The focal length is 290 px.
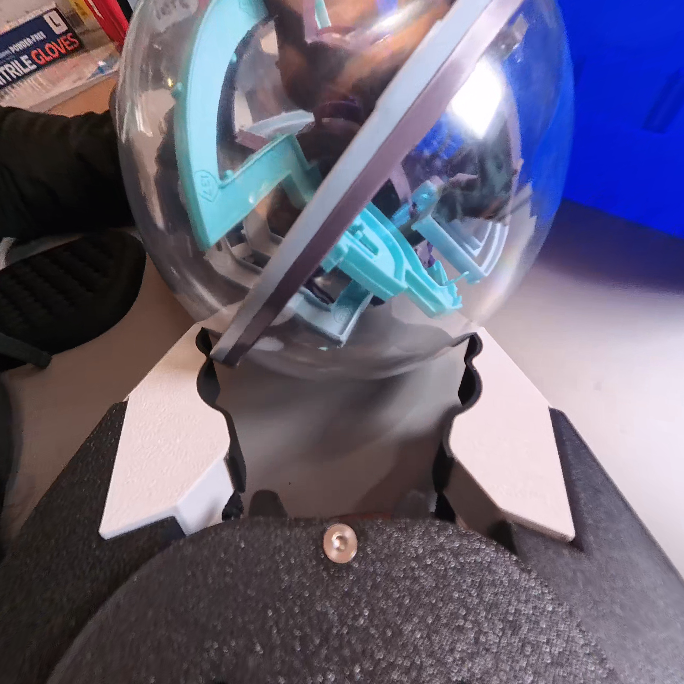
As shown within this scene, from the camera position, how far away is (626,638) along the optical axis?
0.043 meters

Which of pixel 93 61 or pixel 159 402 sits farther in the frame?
pixel 93 61

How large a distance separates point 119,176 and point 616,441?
16.22 inches

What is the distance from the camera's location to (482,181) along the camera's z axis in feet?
0.223

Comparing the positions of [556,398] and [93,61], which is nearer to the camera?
[556,398]

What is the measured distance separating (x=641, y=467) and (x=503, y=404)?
0.324 feet

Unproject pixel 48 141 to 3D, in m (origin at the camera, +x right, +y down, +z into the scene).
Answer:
(-0.267, -0.182, 0.261)

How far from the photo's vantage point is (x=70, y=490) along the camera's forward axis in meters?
0.061

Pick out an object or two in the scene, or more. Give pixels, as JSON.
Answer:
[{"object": "grey seam ring", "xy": [359, 181]}]

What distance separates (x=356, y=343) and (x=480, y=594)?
0.195 ft

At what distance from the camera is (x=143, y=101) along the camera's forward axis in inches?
2.92

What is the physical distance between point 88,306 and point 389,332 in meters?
0.267

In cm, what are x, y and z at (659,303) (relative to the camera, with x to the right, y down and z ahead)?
(17.1, -2.1, 15.4)

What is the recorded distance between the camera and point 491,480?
0.208 ft

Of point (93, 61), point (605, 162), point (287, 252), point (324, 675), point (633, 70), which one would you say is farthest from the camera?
point (93, 61)

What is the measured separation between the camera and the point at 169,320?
23.1 cm

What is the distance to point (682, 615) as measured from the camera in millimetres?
45

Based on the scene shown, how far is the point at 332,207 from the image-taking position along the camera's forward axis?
57 millimetres
